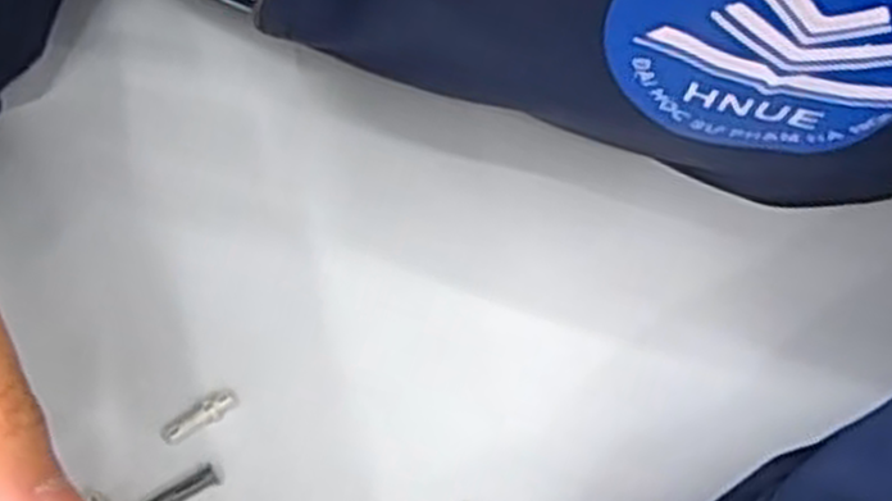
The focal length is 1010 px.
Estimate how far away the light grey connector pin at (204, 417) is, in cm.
25.1
